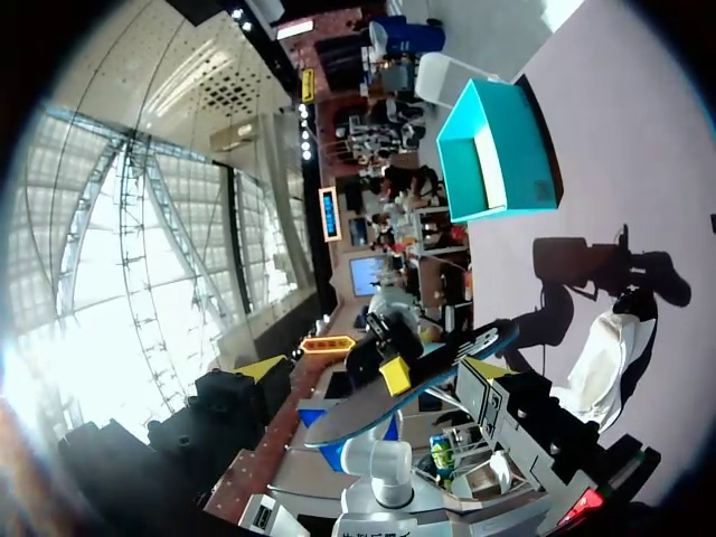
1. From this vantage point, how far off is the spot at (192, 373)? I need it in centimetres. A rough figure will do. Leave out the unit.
325
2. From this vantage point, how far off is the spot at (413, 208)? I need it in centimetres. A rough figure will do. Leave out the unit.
275
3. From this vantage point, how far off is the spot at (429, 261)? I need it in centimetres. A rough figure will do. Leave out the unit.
273
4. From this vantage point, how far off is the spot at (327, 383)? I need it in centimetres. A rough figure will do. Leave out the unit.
425
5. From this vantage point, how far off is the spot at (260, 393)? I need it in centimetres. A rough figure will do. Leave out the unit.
7
